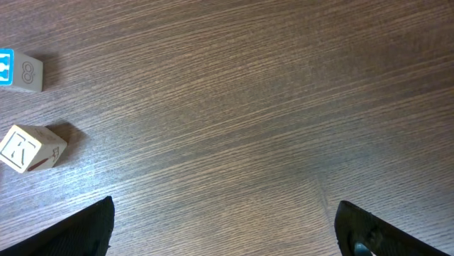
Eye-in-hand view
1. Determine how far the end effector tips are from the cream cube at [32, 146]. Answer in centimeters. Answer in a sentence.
The gap from the gripper tips to the cream cube at [32, 146] is around 18.1 cm.
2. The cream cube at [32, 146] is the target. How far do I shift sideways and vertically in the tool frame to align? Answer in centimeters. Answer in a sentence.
To line the gripper up with the cream cube at [32, 146] in its own frame, it should move 15.7 cm to the left and 2.0 cm down.
